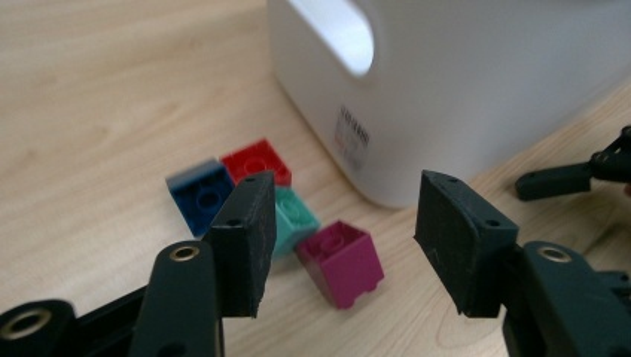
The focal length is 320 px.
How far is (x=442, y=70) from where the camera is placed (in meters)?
0.11

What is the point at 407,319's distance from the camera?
0.18 metres

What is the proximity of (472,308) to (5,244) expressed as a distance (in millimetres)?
227

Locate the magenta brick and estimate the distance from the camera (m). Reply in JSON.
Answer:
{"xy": [343, 261], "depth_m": 0.160}

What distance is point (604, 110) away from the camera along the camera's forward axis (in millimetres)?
282

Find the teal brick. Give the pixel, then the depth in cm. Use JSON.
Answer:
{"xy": [293, 216], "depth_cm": 17.9}

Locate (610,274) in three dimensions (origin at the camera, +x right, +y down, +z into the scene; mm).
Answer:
(148, 48, 161)

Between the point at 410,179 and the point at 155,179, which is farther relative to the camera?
the point at 155,179

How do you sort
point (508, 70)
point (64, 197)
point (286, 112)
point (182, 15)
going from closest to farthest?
point (508, 70) → point (64, 197) → point (286, 112) → point (182, 15)

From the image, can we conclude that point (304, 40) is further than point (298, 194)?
No

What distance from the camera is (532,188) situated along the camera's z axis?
0.21 meters

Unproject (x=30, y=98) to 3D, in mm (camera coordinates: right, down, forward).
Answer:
(-200, -56, 225)

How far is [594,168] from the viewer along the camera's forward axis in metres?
0.19

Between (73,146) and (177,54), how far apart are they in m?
0.11

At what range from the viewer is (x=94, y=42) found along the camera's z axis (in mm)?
259

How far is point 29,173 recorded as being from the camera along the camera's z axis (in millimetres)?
196

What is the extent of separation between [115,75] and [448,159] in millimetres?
244

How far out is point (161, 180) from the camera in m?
0.20

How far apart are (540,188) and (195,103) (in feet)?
0.80
